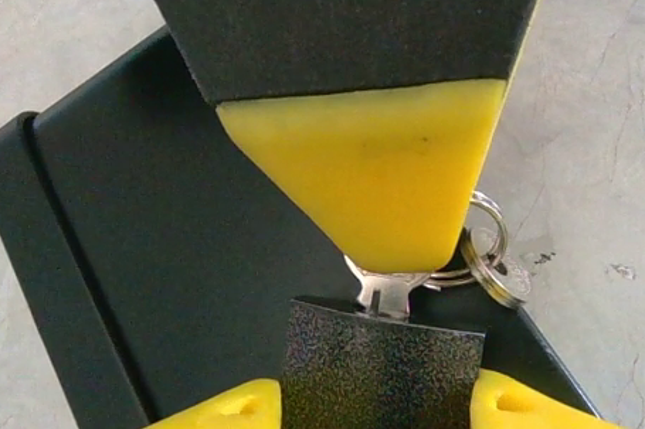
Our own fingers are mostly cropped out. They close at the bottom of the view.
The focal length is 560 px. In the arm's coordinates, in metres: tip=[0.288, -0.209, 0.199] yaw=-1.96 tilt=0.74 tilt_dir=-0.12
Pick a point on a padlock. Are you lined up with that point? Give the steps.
Padlock: at (382, 384)
Spot straight below the gripper: (375, 409)
Error right in the image ~ 0.003 m
Error up in the image ~ 0.005 m
Image right, in the arm's axes = (cos(yaw), sin(yaw)) = (cos(-1.96), sin(-1.96)) = (-0.379, -0.925)
Image up, in the arm's axes = (-sin(yaw), cos(yaw)) = (0.925, -0.379)
Move = error right * image right + error up * image up = 0.003 * (-0.379, -0.925) + 0.005 * (0.925, -0.379) = (0.003, -0.005) m
Target = tip + move = (0.288, -0.209) + (0.003, -0.005) = (0.291, -0.214) m
Length of the move = sqrt(0.003**2 + (-0.005)**2) = 0.006 m
Lined up (within 0.02 m)? 0.006 < 0.02, so yes
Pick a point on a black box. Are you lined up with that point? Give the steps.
Black box: at (139, 269)
Spot straight below the gripper: (375, 409)
Error right in the image ~ -0.054 m
Error up in the image ~ 0.026 m
Image right, in the arm's axes = (cos(yaw), sin(yaw)) = (cos(-1.96), sin(-1.96)) = (-0.379, -0.925)
Image up, in the arm's axes = (-sin(yaw), cos(yaw)) = (0.925, -0.379)
Move = error right * image right + error up * image up = -0.054 * (-0.379, -0.925) + 0.026 * (0.925, -0.379) = (0.045, 0.040) m
Target = tip + move = (0.288, -0.209) + (0.045, 0.040) = (0.333, -0.169) m
Length of the move = sqrt(0.045**2 + 0.040**2) = 0.060 m
Lined up (within 0.02 m)? 0.060 >= 0.02, so no
